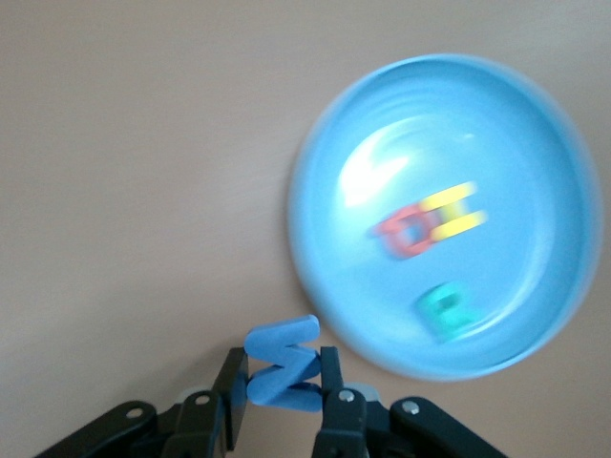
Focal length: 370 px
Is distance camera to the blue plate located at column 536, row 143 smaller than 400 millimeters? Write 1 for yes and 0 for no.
1
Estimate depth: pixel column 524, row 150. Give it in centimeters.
The depth is 25.2 centimeters.
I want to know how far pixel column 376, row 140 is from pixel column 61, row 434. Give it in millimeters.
I'd say 249 millimeters.
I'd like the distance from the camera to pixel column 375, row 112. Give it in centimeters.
Its depth is about 23.4 centimeters.
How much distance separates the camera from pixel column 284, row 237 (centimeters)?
The depth is 22.9 centimeters.
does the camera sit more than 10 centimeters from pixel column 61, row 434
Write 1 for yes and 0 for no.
1
